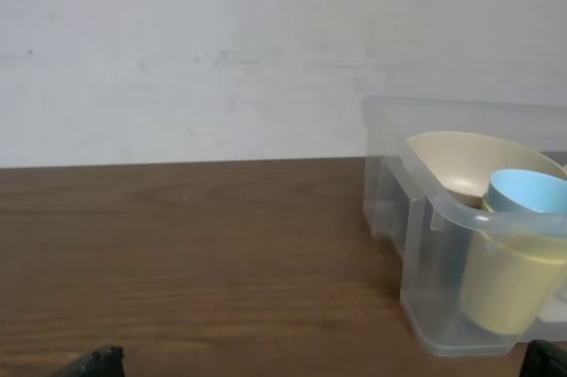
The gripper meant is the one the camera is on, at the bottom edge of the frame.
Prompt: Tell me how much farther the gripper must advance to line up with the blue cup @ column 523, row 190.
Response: 22.1 cm

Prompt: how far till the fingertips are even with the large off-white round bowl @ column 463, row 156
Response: 38.5 cm

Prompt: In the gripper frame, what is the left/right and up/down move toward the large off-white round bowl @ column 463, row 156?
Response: 17.0 cm to the right, 7.2 cm down

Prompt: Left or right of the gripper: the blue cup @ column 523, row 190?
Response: Right

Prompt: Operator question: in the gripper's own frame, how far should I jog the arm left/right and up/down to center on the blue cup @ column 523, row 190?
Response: 15.9 cm to the right, 4.7 cm down

